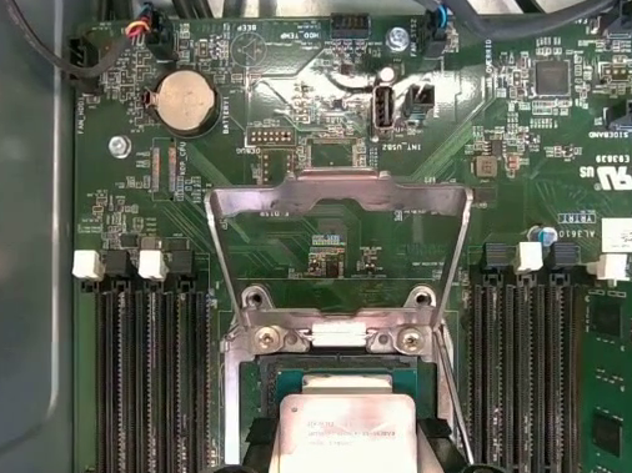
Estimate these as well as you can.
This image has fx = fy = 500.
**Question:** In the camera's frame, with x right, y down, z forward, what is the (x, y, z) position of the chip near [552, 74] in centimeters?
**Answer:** (7.8, -5.8, 16.5)

